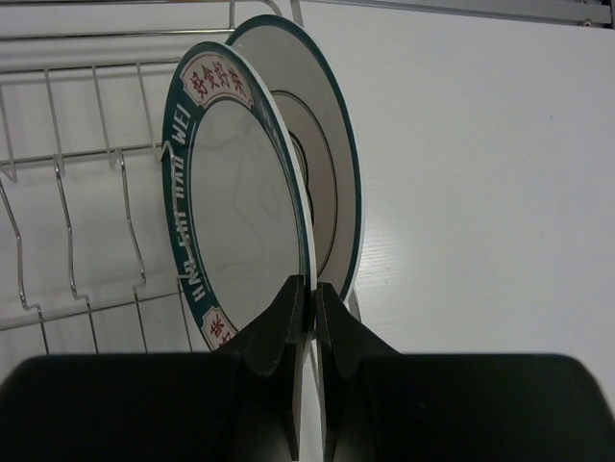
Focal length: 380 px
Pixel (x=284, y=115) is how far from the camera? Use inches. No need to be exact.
Approx. 7 in.
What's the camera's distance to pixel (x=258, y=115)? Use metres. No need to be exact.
Approx. 0.17 m.
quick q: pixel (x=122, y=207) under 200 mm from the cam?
No.
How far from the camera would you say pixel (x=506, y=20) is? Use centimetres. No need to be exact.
Approx. 39 cm.
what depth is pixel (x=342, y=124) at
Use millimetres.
Approx. 158 mm.
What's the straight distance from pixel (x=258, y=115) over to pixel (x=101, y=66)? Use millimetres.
Approx. 194 mm.
